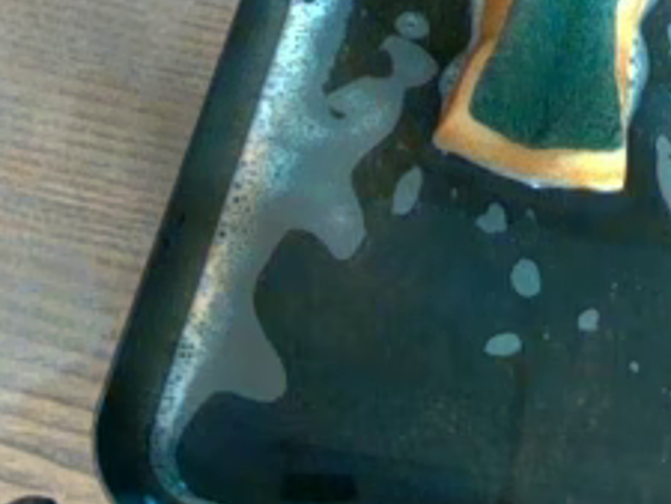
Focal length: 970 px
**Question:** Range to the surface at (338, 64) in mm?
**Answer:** 292 mm

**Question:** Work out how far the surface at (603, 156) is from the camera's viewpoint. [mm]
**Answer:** 261 mm

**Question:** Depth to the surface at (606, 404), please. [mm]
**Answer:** 269 mm

